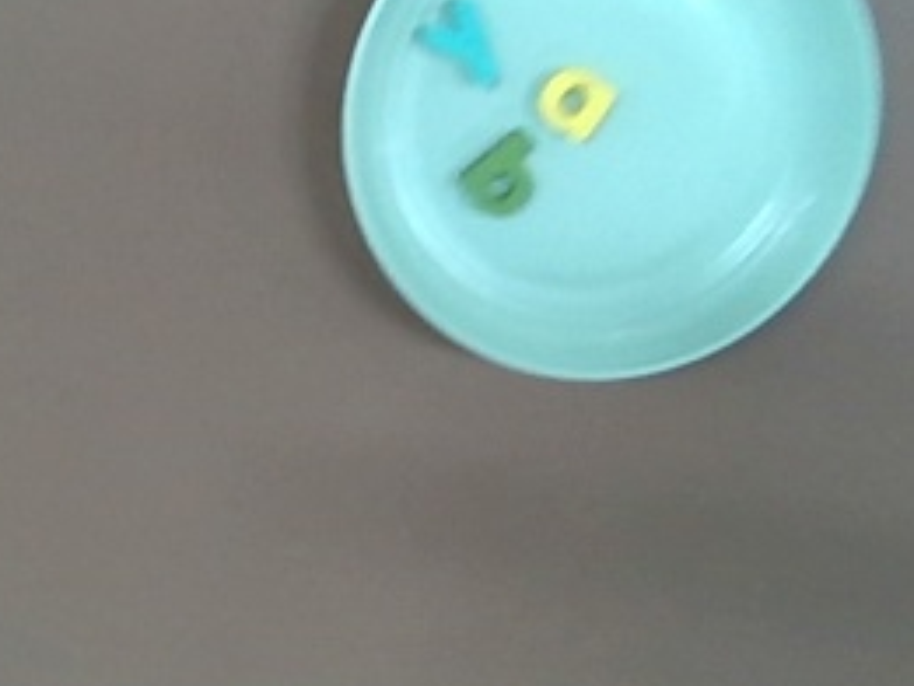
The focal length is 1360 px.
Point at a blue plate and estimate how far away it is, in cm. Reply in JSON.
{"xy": [614, 82], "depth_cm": 51.7}
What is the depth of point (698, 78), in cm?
51.7
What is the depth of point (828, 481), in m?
0.568
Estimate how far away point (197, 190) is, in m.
0.534
